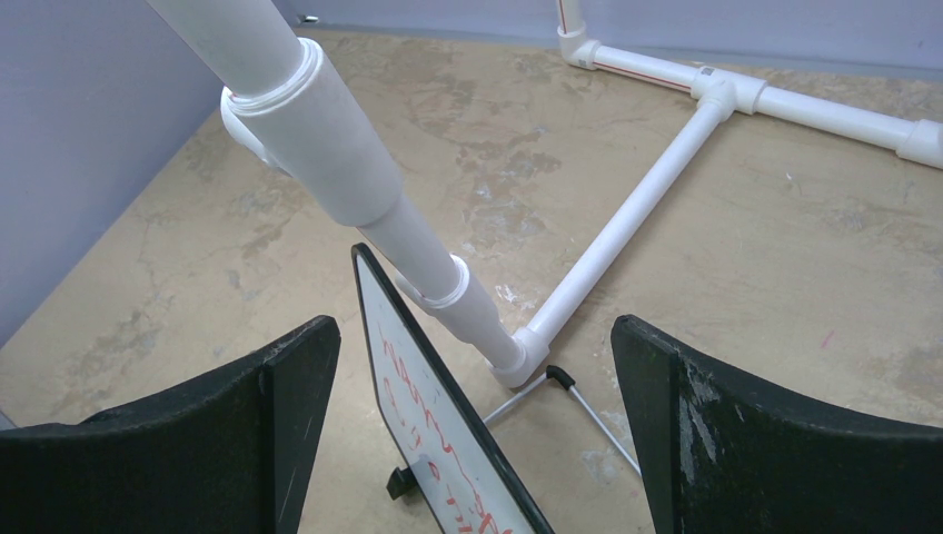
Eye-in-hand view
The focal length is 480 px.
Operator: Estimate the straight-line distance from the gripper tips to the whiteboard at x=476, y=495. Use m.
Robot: 0.116
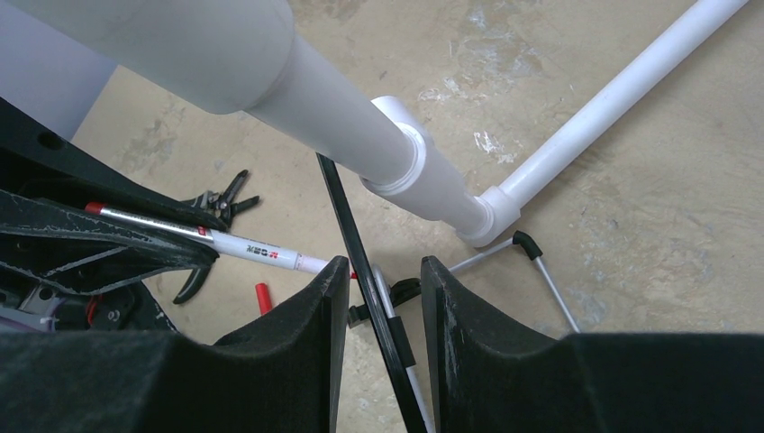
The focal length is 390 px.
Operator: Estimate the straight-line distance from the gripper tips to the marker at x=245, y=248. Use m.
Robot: 0.081
